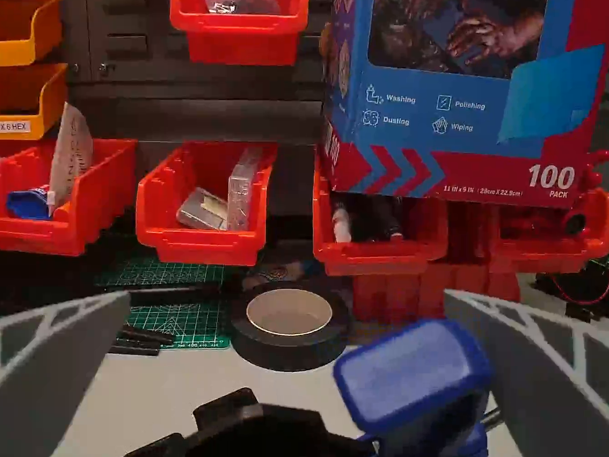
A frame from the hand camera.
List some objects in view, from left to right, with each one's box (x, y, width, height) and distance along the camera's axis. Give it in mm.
- green cutting mat: [96, 257, 134, 92], 422 mm
- red plastic bin: [136, 142, 141, 124], 374 mm
- black tape roll: [230, 282, 121, 90], 386 mm
- red plastic bin: [312, 151, 136, 125], 347 mm

